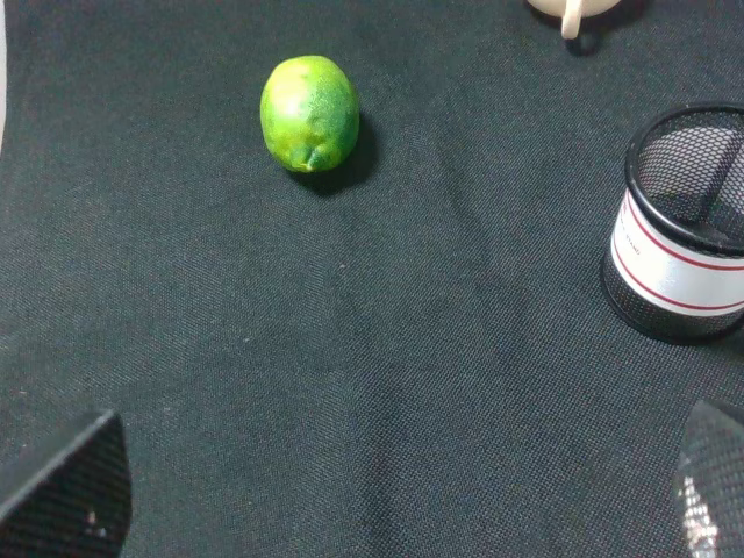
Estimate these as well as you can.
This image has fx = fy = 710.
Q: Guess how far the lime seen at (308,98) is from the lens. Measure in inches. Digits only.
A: 16.9
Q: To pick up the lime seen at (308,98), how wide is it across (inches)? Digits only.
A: 2.4
